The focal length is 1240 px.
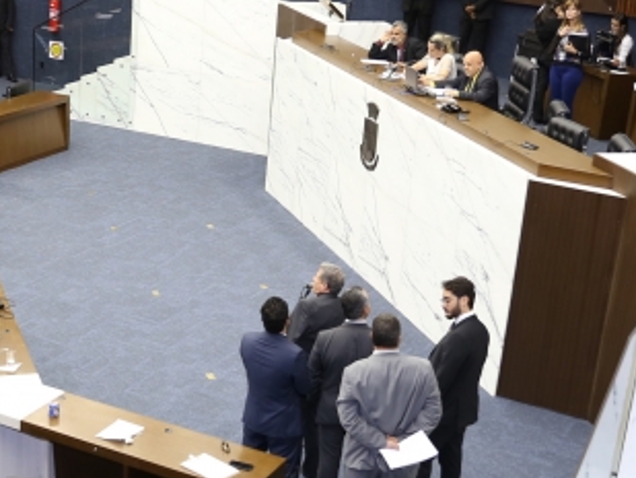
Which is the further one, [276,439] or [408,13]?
[408,13]

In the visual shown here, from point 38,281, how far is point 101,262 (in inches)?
31.4

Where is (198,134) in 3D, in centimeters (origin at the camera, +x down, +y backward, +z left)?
(-143, -1707, 165)

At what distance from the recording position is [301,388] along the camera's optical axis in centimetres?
747

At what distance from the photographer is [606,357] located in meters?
9.16

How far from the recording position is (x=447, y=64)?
12.6 m

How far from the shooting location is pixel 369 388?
6867 millimetres

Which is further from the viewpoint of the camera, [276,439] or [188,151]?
[188,151]

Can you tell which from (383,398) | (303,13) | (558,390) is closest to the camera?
(383,398)

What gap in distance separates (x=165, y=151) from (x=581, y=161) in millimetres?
8049

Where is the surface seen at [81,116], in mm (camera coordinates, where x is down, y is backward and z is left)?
(-1803, -18042, 3468)

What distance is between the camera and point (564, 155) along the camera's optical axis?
9723 millimetres

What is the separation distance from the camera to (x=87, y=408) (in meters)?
7.72

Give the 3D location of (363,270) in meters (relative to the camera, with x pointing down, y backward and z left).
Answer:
(0.32, -12.30, -0.43)

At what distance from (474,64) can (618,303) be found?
3.90m

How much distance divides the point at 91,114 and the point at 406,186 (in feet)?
25.9

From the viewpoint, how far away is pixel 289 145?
14.3 metres

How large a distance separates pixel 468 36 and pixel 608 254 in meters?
8.96

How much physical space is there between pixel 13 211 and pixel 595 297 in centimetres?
692

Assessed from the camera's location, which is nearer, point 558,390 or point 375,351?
point 375,351

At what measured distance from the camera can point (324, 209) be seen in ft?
43.5

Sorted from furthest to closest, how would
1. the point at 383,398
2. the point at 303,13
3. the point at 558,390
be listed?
the point at 303,13 → the point at 558,390 → the point at 383,398

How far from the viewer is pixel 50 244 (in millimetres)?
12504
